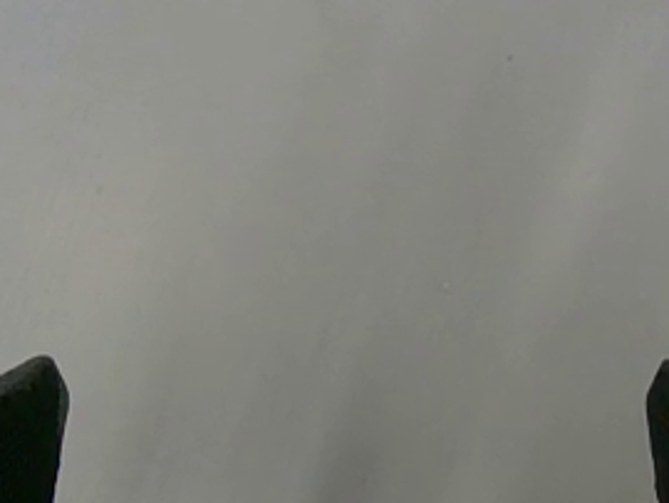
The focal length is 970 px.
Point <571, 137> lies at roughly 30 cm from the camera.
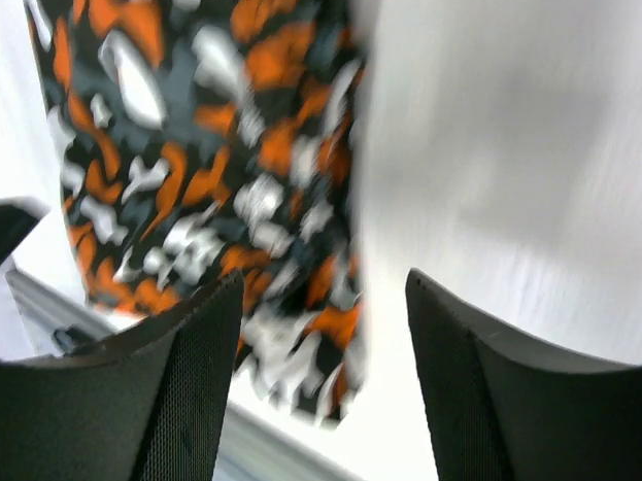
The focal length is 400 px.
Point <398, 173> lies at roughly 19 cm from the camera.
